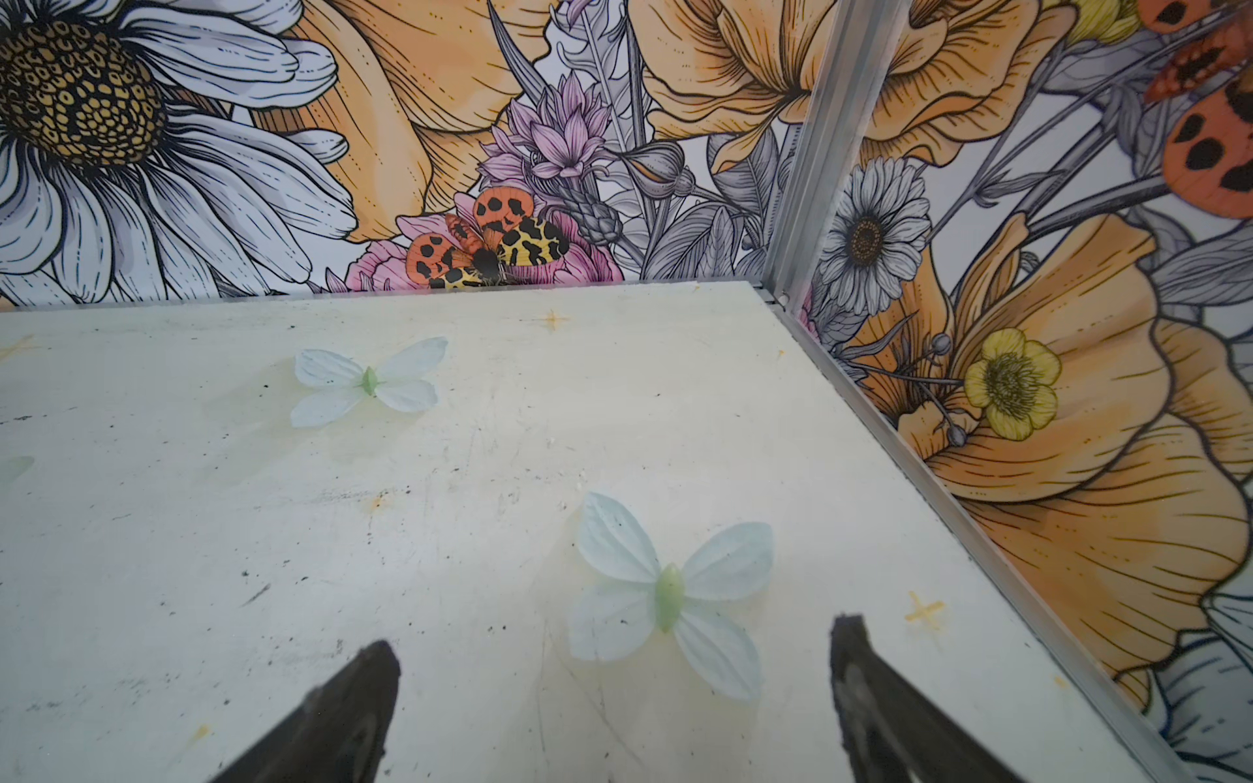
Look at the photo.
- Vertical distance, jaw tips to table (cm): 10
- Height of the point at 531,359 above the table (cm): 0
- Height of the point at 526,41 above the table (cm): 17
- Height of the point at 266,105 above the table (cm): 13
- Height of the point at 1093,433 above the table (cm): 5
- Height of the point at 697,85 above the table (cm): 14
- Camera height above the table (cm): 20
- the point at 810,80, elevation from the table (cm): 15
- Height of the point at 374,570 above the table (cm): 0
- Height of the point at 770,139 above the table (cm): 11
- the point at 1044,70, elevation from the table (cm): 18
